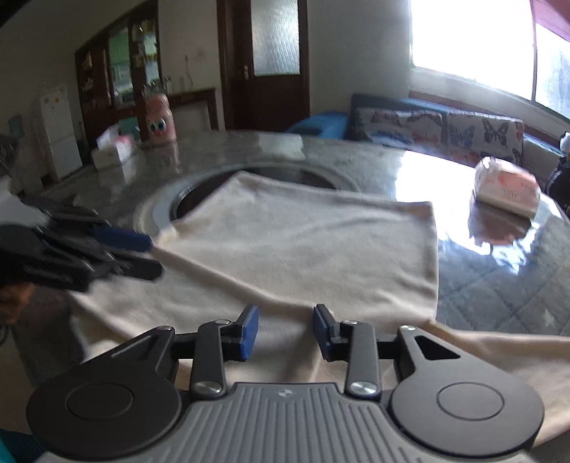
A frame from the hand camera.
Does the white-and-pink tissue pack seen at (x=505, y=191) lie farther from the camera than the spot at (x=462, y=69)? no
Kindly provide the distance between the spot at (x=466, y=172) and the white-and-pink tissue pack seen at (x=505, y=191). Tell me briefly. Roughly 15.6 centimeters in a straight line.
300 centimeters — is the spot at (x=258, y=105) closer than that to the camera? yes
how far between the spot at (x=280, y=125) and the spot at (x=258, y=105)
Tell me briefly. 30.4 centimeters or so.
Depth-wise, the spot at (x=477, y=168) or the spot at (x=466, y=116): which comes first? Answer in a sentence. That would be the spot at (x=477, y=168).
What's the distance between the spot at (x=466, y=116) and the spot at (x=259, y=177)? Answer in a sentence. It comes to 169.5 centimeters.
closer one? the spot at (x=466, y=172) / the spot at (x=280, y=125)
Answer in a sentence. Pretty sure it's the spot at (x=466, y=172).
